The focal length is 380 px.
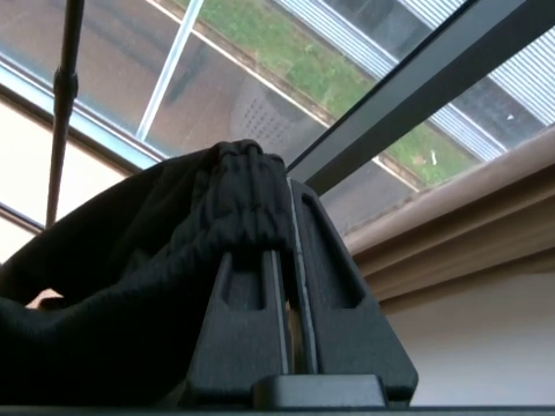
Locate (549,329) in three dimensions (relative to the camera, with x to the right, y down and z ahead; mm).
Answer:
(551, 248, 800)

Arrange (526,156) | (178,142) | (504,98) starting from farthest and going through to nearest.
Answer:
(178,142) → (504,98) → (526,156)

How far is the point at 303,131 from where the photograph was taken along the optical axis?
42.02 inches

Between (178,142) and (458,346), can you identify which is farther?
(178,142)

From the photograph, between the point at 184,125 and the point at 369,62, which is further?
the point at 184,125

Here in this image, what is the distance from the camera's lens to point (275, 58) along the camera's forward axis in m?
0.921

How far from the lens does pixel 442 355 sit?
3.156 feet

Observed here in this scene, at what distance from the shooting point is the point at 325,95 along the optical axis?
0.958 m

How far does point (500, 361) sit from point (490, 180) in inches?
16.97

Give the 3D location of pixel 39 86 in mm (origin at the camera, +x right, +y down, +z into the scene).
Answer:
(-730, -375, 1092)

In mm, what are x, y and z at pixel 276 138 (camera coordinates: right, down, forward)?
(-4, -207, 1114)

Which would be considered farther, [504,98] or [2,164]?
[2,164]

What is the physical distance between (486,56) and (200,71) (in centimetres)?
68.6

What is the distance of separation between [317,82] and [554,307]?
2.336 feet

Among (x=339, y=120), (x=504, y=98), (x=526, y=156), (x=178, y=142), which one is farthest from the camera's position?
(x=178, y=142)

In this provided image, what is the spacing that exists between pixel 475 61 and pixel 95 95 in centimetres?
110.4

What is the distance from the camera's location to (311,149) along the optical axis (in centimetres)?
107.1

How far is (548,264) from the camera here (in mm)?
740

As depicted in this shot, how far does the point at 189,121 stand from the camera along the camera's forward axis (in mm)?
1161

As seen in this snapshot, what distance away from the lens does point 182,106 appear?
1.130m

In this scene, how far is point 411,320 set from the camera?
105.9cm

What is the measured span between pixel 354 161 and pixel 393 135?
109 mm

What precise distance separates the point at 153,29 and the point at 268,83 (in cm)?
33.6
